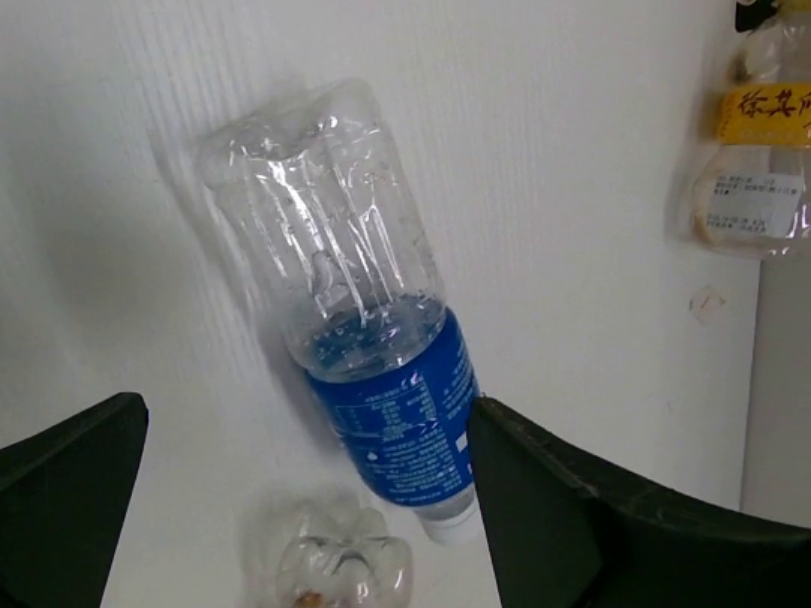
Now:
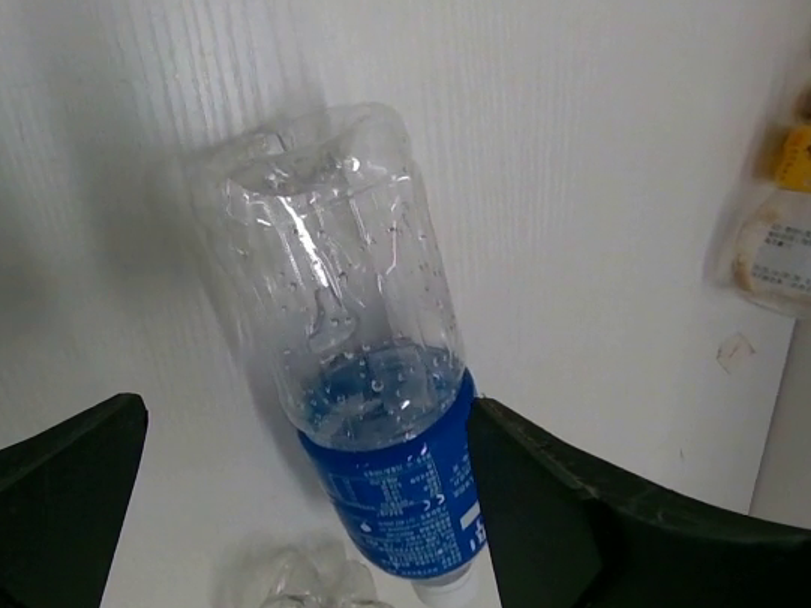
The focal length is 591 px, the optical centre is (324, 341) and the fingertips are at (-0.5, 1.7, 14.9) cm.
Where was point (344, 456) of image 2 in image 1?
[346, 387]
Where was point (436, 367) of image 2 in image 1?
[420, 301]
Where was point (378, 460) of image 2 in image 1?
[377, 386]
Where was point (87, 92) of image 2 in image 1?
[108, 90]
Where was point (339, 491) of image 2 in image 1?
[346, 423]
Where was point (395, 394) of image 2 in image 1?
[385, 322]
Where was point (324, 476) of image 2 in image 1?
[331, 411]
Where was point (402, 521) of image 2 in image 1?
[404, 445]
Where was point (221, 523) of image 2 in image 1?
[243, 476]
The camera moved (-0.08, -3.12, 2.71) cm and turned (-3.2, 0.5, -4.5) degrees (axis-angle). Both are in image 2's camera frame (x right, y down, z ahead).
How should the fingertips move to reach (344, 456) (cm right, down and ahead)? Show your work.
Same point in image 1: (346, 387)
Lens distortion: small
Corrected for the turn = (346, 387) rotated by (3.2, -0.5, 4.5) degrees = (338, 355)
Shift in y = 355 - 456 = -101 px
Pixels from centre = 355 - 341 = 14 px
Depth = (focal length * move down - pixels from centre * move ahead) / shift = (591 * (-3.12) - 14 * 2.71) / (-101) = (-1843.92 - 37.94) / (-101) = -1881.86 / (-101) = 18.6 cm
Right of the camera = (x - centre x) * depth / focal length = (344 - 324) * 18.6 / 591 = 0.6 cm
Down from the camera = (y - centre y) * depth / focal length = (456 - 341) * 18.6 / 591 = 3.6 cm
Offset = (right, down, depth) - fingertips = (0.6, 3.6, 18.6) - (-0.5, 1.7, 14.9) = (1.1, 1.9, 3.7) cm
If I closed now, would that point be between the fingertips? no
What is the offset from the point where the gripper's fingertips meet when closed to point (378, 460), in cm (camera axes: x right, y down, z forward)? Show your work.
Same point in image 1: (377, 386)
Lens distortion: small
Corrected for the turn = (377, 386) rotated by (3.2, -0.5, 4.5) degrees = (369, 357)
Shift in y = 357 - 460 = -103 px
Pixels from centre = 357 - 341 = 16 px
Depth = (focal length * move down - pixels from centre * move ahead) / shift = (591 * (-3.12) - 16 * 2.71) / (-103) = (-1843.92 - 43.36) / (-103) = -1887.28 / (-103) = 18.3 cm
Right of the camera = (x - centre x) * depth / focal length = (378 - 324) * 18.3 / 591 = 1.7 cm
Down from the camera = (y - centre y) * depth / focal length = (460 - 341) * 18.3 / 591 = 3.7 cm
Offset = (right, down, depth) - fingertips = (1.7, 3.7, 18.3) - (-0.5, 1.7, 14.9) = (2.2, 2.0, 3.4) cm
If I closed now, would that point be between the fingertips? no
